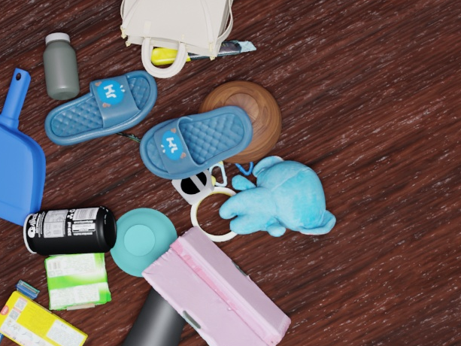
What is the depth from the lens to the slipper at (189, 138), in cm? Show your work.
Edge pixels: (141, 158), (253, 130)
Physical span across the line of sight ≈ 19.2 cm
Span in pixels = √((253 − 141)² + (158 − 130)²) = 115 px
Focal length ≈ 690 px
Distance = focal length × physical span ÷ span in pixels = 690 × 19.2 ÷ 115 = 115.2 cm
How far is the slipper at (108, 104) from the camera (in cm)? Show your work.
Edge pixels: (44, 122), (157, 94)
Physical span across the line of sight ≈ 20.2 cm
Span in pixels = √((157 − 44)² + (122 − 94)²) = 116 px
Distance = focal length × physical span ÷ span in pixels = 690 × 20.2 ÷ 116 = 120.2 cm
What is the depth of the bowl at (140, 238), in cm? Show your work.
Edge pixels: (164, 214), (115, 263)
Physical span across the line of sight ≈ 12.0 cm
Span in pixels = √((164 − 115)² + (263 − 214)²) = 69 px
Distance = focal length × physical span ÷ span in pixels = 690 × 12.0 ÷ 69 = 120.0 cm
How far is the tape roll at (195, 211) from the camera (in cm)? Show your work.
Edge pixels: (215, 186), (214, 242)
Physical span across the line of sight ≈ 9.6 cm
Span in pixels = √((215 − 214)² + (242 − 186)²) = 56 px
Distance = focal length × physical span ÷ span in pixels = 690 × 9.6 ÷ 56 = 118.3 cm
